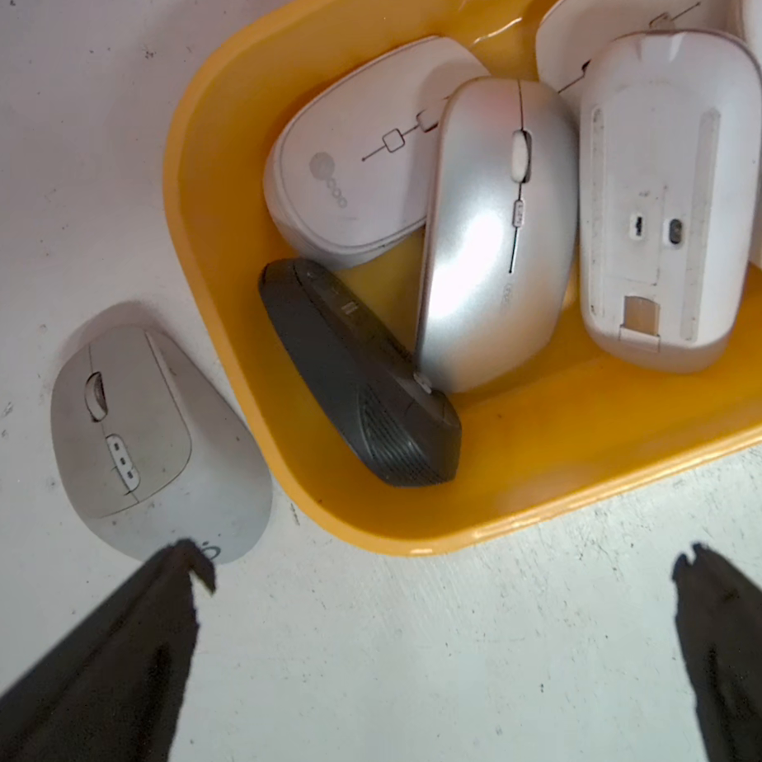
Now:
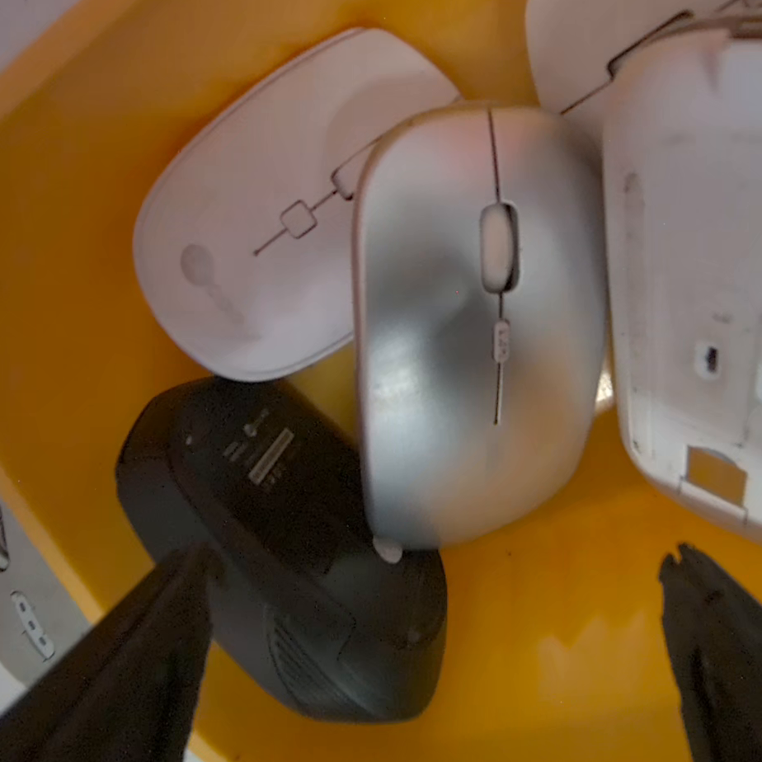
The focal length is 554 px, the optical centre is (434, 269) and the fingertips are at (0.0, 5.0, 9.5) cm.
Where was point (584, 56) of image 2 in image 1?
[569, 60]
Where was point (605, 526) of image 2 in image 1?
[566, 389]
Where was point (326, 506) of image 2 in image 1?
[390, 339]
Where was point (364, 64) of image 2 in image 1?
[440, 54]
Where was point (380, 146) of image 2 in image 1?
[452, 96]
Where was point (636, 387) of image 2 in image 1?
[594, 259]
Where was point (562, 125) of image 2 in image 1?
[557, 98]
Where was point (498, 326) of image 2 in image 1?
[518, 203]
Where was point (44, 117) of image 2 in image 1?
[254, 63]
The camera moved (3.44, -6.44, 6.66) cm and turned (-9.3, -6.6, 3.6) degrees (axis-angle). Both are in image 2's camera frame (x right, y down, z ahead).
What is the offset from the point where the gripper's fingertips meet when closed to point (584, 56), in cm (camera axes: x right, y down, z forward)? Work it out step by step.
Same point in image 1: (569, 60)
Lens distortion: small, but non-square pixels can throw off triangulation
Estimated depth ≈ 11.5 cm
Right of the camera ≈ 3.1 cm
Down from the camera ≈ -4.1 cm
From the fingertips = (right, down, depth) - fingertips = (3.1, -4.1, 11.5) - (0.0, 5.0, 9.5) = (3.1, -9.1, 2.0) cm
Would the fingertips close on that exact spot? no
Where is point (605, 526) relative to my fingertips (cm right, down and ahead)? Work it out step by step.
Same point in image 1: (566, 389)
Lens distortion: small
Without the rotation = (566, 389) rotated by (9.3, 6.6, -3.6) degrees = (637, 289)
Disparity in y = 289 - 526 = -237 px
Pixels from centre = 289 - 269 = 20 px
Depth = (focal length × move down - pixels from centre × move ahead) / disparity = (554 × (-6.44) - 20 × 6.66) / (-237) = (-3567.76 - 133.2) / (-237) = -3700.96 / (-237) = 15.6 cm
Right of the camera ≈ 4.8 cm
Down from the camera ≈ 6.8 cm
From the fingertips = (right, down, depth) - fingertips = (4.8, 6.8, 15.6) - (0.0, 5.0, 9.5) = (4.8, 1.8, 6.1) cm
Would the fingertips close on that exact spot? no
